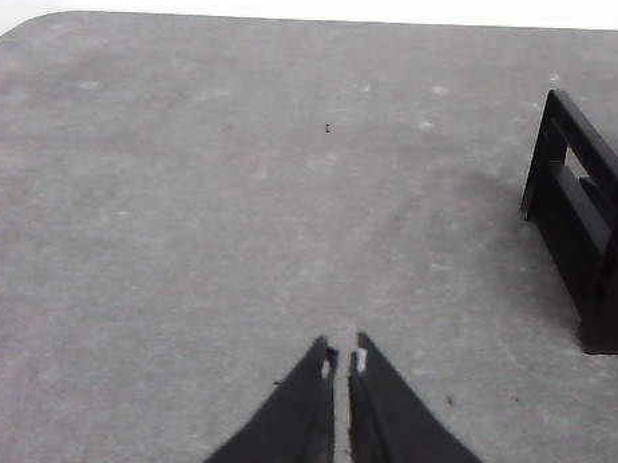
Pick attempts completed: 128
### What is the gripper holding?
The gripper isn't holding anything.

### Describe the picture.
A dark two-fingered gripper points out over a mottled grey surface, with a black rack-like object partly in view at the right edge.

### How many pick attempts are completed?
128 pick attempts have been completed.

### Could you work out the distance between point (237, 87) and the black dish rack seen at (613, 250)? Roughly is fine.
366 mm or so.

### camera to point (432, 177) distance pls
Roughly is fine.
Looks like 406 mm.

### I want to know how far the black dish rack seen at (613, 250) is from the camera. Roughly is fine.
The camera is 249 mm from the black dish rack seen at (613, 250).

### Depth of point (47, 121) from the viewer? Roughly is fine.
Estimated at 479 mm.

